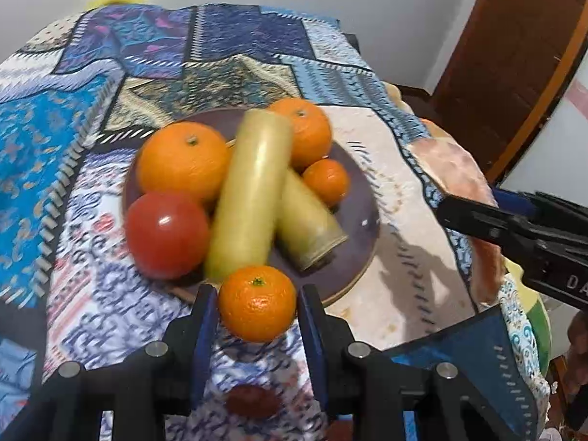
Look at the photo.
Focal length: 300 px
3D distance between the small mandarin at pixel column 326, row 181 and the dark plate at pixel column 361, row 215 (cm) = 4
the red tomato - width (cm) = 5
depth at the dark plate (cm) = 22
